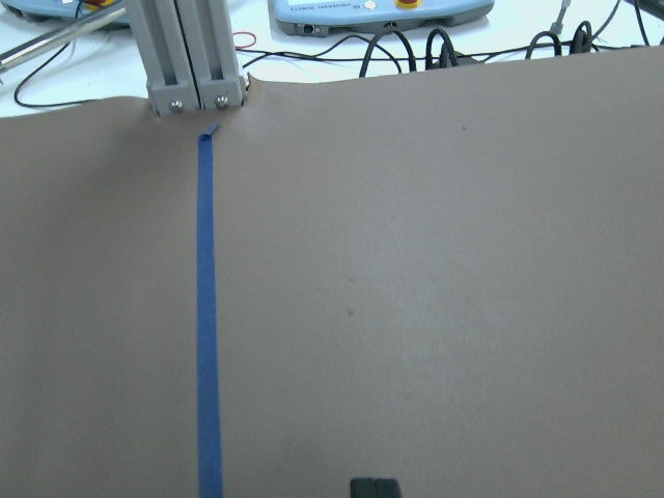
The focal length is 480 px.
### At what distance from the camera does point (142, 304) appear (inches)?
Looks like 10.5 in.

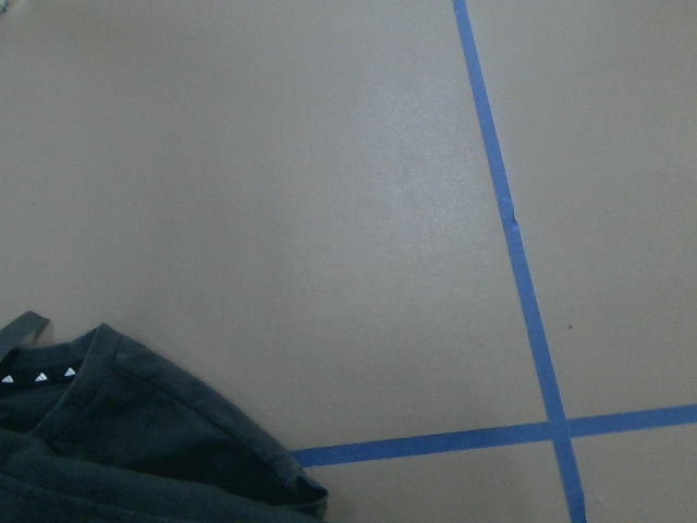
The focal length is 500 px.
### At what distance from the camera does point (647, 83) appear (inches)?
Looks like 14.4 in.

